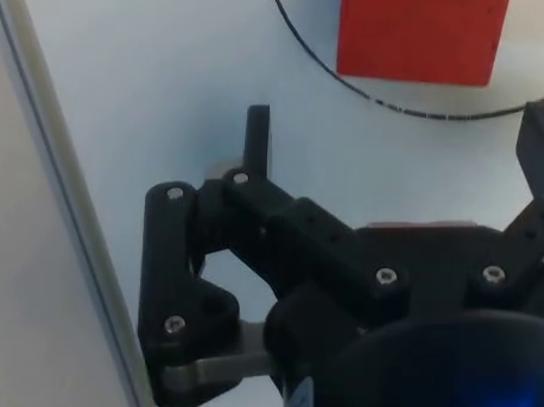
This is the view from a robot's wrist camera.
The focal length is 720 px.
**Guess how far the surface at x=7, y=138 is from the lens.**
Maybe 33.6 cm.

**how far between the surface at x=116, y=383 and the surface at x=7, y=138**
Somewhere around 18.2 cm.

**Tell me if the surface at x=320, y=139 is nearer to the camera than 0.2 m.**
no

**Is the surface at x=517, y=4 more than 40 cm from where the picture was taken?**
no

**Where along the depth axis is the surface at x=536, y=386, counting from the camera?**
Around 10.7 cm.

